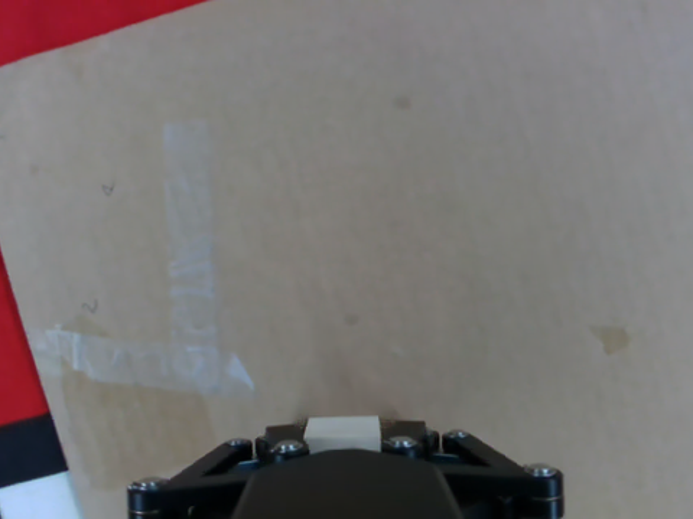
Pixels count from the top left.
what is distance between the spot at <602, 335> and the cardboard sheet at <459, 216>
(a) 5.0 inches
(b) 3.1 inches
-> b
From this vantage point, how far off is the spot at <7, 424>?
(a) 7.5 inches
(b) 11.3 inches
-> b
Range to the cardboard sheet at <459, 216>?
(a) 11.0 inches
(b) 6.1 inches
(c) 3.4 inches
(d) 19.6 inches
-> a
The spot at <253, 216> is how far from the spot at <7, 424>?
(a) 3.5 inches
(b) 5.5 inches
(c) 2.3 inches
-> b
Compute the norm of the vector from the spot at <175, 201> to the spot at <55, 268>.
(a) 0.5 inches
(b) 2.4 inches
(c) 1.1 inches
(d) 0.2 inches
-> b
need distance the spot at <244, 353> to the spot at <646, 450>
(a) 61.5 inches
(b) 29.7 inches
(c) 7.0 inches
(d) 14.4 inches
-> c
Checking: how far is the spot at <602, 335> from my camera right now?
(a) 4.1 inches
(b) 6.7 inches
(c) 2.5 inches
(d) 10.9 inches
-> d
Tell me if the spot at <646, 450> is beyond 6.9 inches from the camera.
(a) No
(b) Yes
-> b
